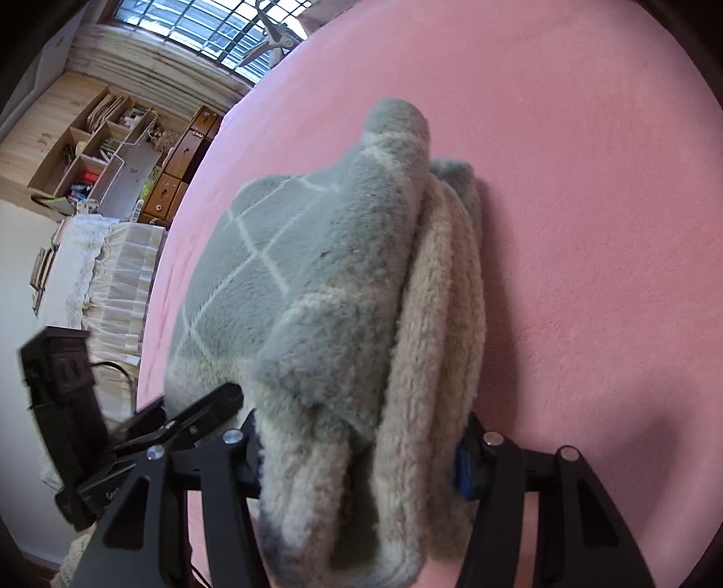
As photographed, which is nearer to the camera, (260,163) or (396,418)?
(396,418)

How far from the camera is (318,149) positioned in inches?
10.13

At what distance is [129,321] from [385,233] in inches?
55.13

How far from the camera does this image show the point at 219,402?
139 millimetres

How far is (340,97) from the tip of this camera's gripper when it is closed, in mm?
337

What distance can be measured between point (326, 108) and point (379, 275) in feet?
1.06

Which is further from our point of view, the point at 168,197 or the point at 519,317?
the point at 168,197

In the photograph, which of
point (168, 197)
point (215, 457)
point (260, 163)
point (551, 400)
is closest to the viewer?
point (215, 457)

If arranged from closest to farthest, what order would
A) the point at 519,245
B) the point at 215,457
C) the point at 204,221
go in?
the point at 215,457
the point at 519,245
the point at 204,221

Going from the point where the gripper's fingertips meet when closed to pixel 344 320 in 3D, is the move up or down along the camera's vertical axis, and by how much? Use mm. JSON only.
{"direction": "up", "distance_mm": 34}

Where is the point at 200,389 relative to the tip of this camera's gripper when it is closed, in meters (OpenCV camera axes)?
(-0.105, 0.013, 0.021)

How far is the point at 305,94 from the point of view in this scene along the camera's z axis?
35.6 cm

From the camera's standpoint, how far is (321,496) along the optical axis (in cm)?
6.2

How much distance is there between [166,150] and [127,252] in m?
1.36

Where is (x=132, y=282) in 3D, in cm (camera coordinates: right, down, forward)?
(-112.6, -14.3, 100.2)

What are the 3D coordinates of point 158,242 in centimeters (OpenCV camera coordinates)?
(-107.2, -36.5, 112.8)

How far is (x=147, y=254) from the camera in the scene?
1082 mm

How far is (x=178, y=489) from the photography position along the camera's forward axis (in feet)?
0.19

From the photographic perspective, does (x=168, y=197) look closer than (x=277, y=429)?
No

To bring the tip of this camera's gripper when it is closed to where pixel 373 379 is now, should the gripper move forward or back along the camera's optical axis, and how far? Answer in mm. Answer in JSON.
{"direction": "back", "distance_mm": 53}

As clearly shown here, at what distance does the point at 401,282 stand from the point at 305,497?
0.07 m

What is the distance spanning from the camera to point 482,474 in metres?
0.07

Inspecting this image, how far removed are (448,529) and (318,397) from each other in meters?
0.07

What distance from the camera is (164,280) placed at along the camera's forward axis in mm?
612

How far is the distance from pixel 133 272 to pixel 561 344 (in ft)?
5.07

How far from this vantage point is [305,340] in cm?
7.3

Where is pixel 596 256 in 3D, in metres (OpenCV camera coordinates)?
(0.105, -0.025, 0.089)
